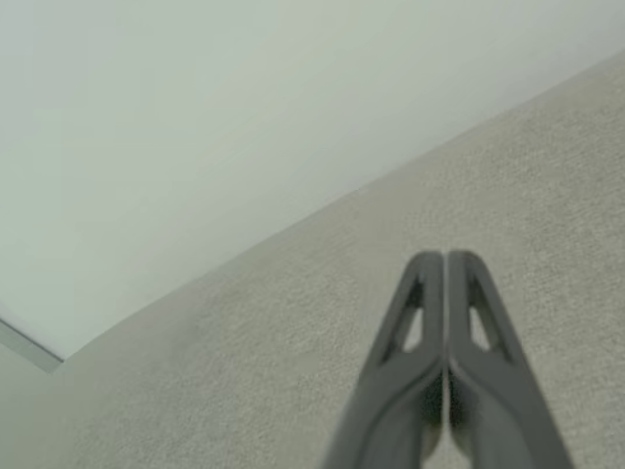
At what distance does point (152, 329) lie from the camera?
2.134 ft

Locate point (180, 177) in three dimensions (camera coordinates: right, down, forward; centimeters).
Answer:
(-16.9, -7.6, 86.6)

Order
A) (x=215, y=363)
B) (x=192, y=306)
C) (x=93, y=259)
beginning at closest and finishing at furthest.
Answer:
(x=215, y=363)
(x=192, y=306)
(x=93, y=259)

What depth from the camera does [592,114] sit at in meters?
0.379

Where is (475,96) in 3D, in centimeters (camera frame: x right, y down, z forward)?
(18.1, -15.7, 67.7)

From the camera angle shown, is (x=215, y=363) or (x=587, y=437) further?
(x=215, y=363)

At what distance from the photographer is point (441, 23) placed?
0.639m

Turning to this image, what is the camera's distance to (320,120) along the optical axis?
0.752m

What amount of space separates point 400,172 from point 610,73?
194 mm

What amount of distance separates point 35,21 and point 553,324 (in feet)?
2.366

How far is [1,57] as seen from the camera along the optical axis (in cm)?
82.5

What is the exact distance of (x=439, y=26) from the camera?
640 millimetres

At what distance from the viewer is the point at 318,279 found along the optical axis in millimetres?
464

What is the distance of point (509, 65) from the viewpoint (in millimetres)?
643

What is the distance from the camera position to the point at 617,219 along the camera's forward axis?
287 millimetres

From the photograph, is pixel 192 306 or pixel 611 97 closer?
pixel 611 97

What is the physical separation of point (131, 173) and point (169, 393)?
45.8cm

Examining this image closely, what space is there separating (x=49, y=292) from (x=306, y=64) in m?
0.630

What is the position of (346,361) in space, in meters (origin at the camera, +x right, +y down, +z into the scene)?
(0.020, 0.072, 0.360)

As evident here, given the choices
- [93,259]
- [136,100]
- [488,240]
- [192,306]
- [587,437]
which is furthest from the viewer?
[93,259]

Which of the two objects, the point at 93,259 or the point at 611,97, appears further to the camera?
the point at 93,259

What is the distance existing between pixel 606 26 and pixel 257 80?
39.1cm

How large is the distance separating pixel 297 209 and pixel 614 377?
0.637m
